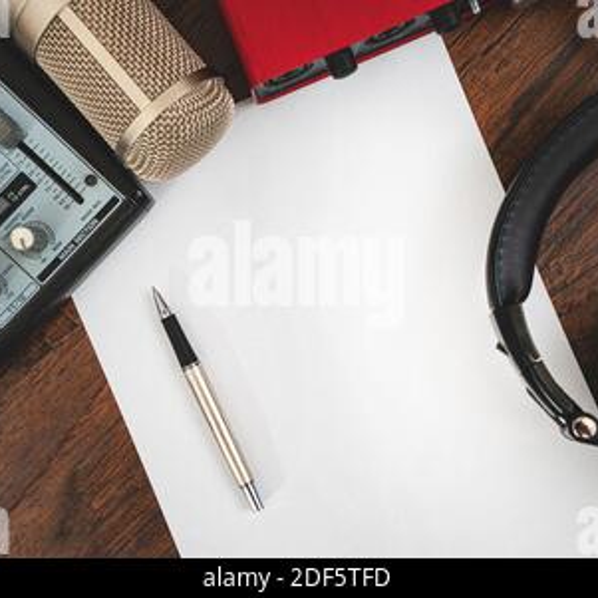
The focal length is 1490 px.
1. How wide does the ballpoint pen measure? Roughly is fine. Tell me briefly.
Around 0.01m, I'd say.
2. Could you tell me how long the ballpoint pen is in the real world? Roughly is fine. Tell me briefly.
Around 0.13m long.
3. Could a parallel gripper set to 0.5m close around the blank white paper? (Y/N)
Y
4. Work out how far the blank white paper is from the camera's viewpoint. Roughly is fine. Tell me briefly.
Somewhere near 0.81m.
